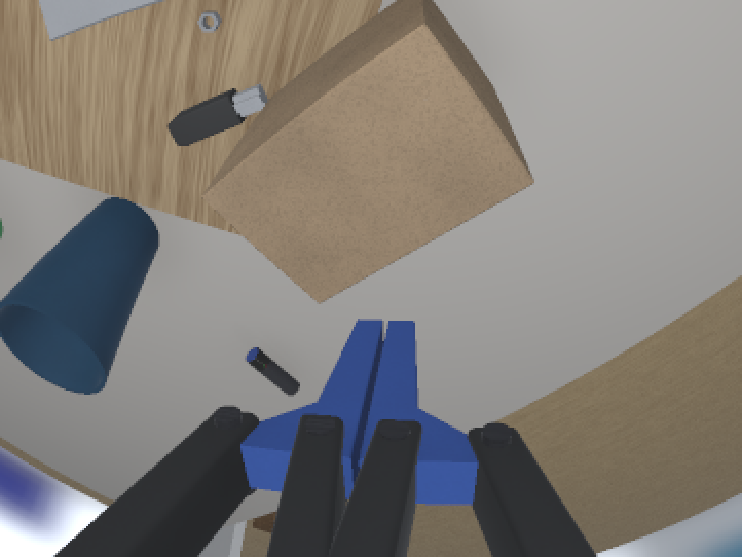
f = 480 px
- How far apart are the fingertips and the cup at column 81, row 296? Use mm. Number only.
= 179
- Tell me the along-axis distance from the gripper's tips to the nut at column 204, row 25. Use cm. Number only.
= 11.3
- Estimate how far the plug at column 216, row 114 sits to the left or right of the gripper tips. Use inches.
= 3.8 left
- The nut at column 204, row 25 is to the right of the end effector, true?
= no
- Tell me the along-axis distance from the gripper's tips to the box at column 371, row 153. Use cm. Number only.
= 4.1
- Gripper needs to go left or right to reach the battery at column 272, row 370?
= left
